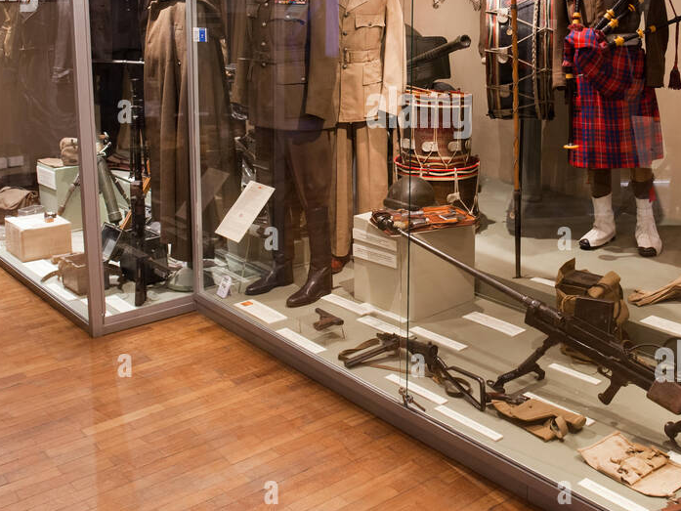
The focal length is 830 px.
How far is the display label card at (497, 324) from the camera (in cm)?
338.7
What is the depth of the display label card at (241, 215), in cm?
385.9
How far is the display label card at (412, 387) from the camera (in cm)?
301.8
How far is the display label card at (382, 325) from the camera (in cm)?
353.5
